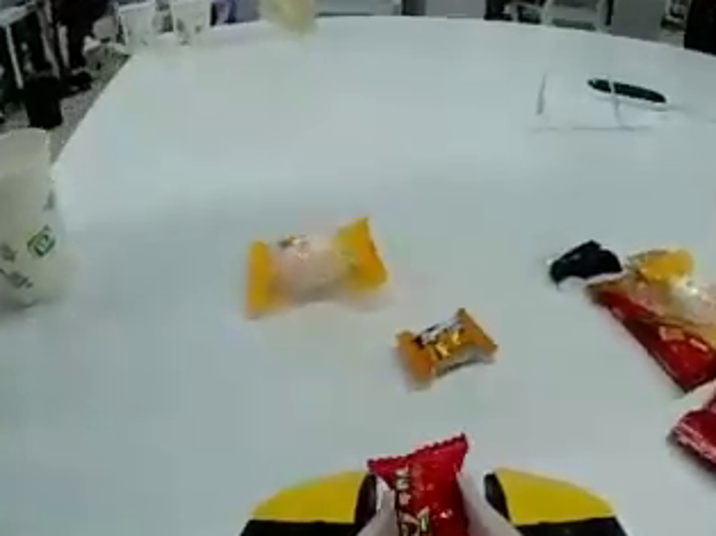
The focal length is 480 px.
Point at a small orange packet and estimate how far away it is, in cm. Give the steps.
Location: (448, 343)
Endpoints: (400, 364), (485, 330)
Span in pixels = sqrt((485 - 400)^2 + (364 - 330)^2) = 92 px
True span ≈ 4.2 cm
Depth = focal length * true span / span in pixels = 480 * 4.2 / 92 = 21.9 cm
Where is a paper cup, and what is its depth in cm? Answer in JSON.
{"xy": [12, 217], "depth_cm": 17.8}
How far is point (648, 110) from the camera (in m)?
0.569
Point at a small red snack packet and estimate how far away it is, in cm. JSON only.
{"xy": [420, 509], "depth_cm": 10.9}
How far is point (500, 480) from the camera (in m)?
0.096
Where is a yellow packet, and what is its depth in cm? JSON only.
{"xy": [313, 265], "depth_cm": 23.8}
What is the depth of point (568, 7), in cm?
274.0
